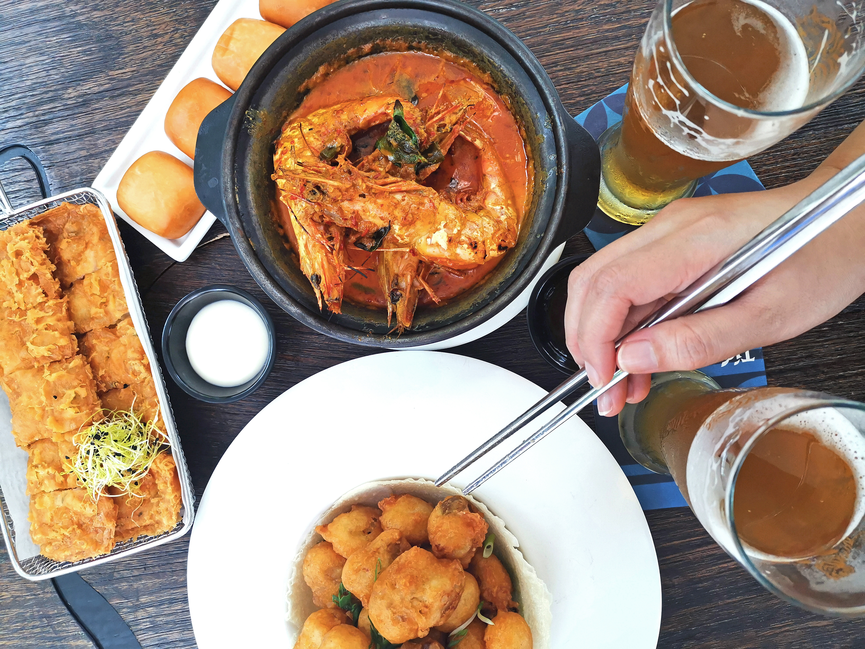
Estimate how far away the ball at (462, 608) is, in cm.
37.4
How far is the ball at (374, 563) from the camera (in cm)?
37.2
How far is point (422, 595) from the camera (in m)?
0.341
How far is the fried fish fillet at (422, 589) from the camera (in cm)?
35.9
